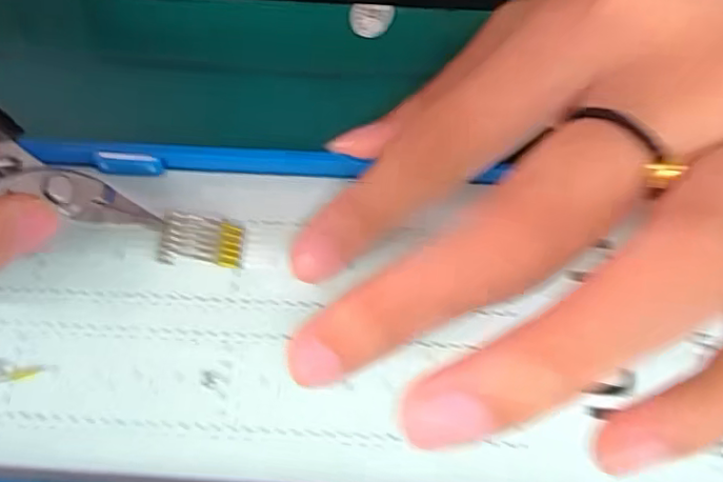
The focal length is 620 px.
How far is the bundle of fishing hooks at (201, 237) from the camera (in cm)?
16.1
